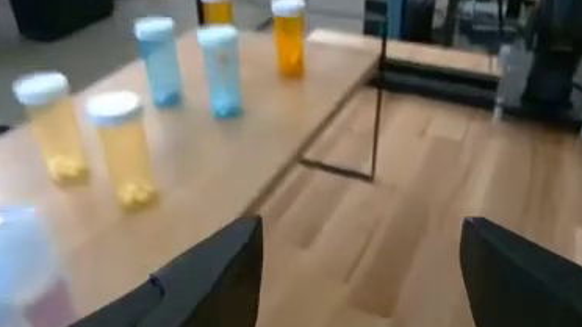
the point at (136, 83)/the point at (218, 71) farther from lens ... The point at (136, 83)
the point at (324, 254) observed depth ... 45.7 centimetres
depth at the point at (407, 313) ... 39.8 centimetres
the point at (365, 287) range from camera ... 42.3 centimetres
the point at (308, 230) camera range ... 48.4 centimetres
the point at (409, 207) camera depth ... 50.5 centimetres
